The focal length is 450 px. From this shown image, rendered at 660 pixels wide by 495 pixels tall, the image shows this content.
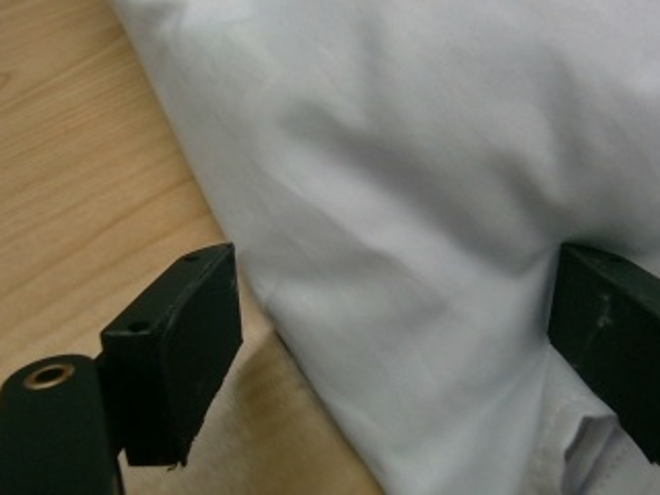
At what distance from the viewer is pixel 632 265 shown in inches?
3.18

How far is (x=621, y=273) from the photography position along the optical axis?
7.7 cm

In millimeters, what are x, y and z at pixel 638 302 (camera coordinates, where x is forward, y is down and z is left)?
(69, 9, -49)

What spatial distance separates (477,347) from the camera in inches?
3.46

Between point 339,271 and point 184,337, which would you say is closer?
point 184,337

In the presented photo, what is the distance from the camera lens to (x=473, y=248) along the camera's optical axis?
92 mm

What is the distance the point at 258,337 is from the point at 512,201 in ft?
0.201

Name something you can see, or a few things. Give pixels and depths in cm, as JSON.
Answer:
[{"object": "cloth", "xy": [450, 155], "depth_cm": 8.8}]

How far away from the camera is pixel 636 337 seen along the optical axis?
69 millimetres

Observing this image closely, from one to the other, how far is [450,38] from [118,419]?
0.088 meters

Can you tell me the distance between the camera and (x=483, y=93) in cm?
8.5

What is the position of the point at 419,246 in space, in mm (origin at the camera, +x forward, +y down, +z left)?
(92, 0, -19)

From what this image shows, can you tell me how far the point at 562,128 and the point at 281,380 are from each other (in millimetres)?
79

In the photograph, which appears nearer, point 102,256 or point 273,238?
point 273,238

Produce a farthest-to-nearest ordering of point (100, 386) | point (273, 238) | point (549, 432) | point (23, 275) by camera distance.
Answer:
point (23, 275) → point (273, 238) → point (549, 432) → point (100, 386)

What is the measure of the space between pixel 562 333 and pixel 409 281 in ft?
0.105

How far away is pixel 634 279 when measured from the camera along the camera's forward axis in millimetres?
75

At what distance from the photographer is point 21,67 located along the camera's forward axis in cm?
18.3
